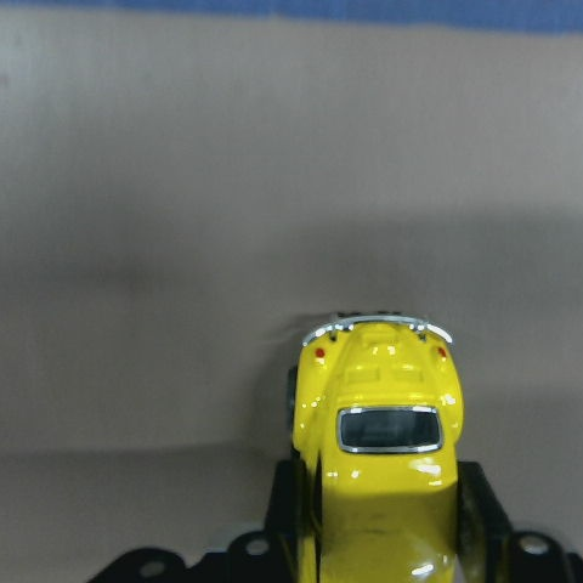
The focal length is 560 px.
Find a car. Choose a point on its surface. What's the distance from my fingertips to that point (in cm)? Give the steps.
Where the fingertips would meet: at (376, 495), depth ≈ 16.0 cm
Car: at (377, 413), depth ≈ 14.4 cm
Ahead = object depth - fingertip depth = 14.4 - 16.0 = -1.6 cm
Right of the fingertips ≈ -0.1 cm
Down from the fingertips ≈ -2.7 cm
Straight-line distance = sqrt(ahead^2 + right^2 + down^2) = sqrt((-1.6)^2 + (-0.1)^2 + (-2.7)^2) = 3.1 cm
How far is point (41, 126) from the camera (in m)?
0.151
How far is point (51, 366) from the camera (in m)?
0.169
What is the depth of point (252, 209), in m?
0.160
